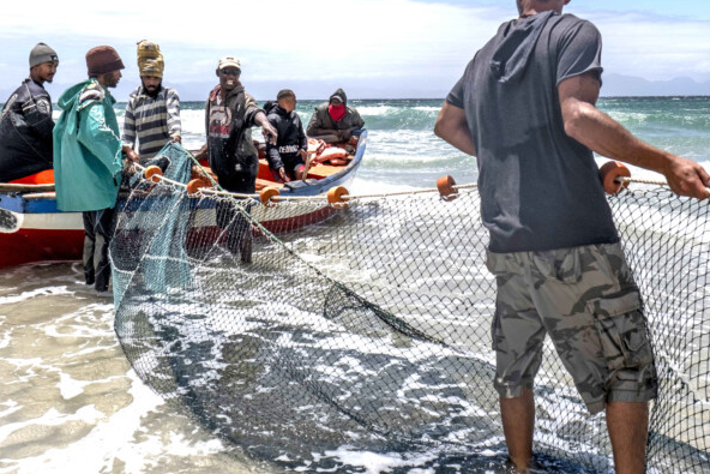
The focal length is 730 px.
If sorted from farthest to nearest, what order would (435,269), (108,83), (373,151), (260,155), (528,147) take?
(373,151) → (260,155) → (435,269) → (108,83) → (528,147)

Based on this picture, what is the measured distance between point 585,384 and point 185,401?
2400mm

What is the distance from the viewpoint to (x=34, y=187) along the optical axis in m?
6.66

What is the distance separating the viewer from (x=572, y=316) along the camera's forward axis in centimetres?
263

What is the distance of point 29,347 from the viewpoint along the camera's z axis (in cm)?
515

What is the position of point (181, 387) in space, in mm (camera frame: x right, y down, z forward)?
(-1036, 895, 4435)

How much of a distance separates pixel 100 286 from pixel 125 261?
813 millimetres

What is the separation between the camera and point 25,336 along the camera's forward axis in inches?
212

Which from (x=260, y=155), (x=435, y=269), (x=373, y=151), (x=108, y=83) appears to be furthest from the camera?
(x=373, y=151)

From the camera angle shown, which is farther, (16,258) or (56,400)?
(16,258)

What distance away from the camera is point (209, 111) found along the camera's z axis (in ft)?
23.9

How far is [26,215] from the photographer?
683 centimetres

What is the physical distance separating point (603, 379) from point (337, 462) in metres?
1.39

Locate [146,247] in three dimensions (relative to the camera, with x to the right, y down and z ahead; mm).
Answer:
(-1589, 80, 5634)

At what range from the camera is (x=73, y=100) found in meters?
5.72

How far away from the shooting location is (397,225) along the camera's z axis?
9.70m

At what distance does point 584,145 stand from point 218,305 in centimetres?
418

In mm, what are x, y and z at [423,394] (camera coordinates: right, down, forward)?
(407, 922, 4345)

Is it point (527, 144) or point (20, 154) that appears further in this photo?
point (20, 154)

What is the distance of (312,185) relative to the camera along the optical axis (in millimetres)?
8694

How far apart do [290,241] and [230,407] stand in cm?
469

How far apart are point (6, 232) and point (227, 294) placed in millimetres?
2403

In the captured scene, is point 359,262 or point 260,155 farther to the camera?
point 260,155
